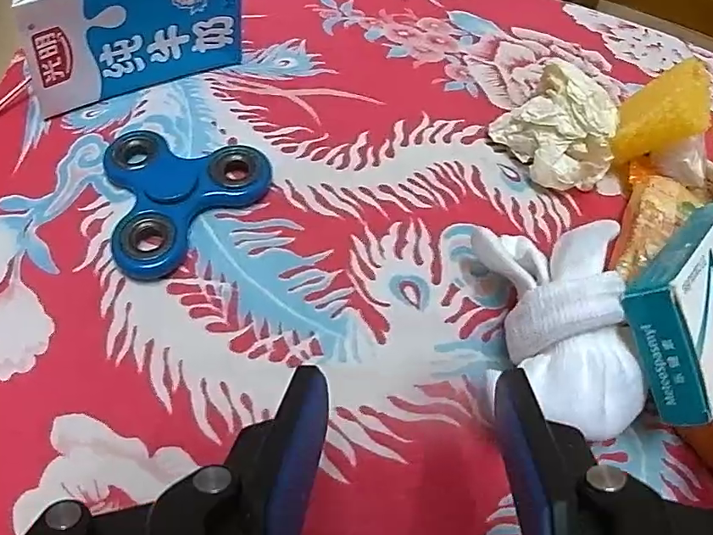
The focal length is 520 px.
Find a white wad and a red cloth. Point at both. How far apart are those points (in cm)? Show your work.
White wad: pixel (567, 335), depth ≈ 14.8 cm
Red cloth: pixel (35, 376), depth ≈ 13.5 cm
Difference across the image ≈ 17.1 cm
Depth difference = 14.8 − 13.5 = 1.3 cm
Straight-line distance = √(difference across the image² + depth difference²) = √(17.1² + 1.3²) = 17.1 cm
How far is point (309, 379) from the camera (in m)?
0.112
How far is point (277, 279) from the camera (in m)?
0.179
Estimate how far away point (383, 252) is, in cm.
19.6
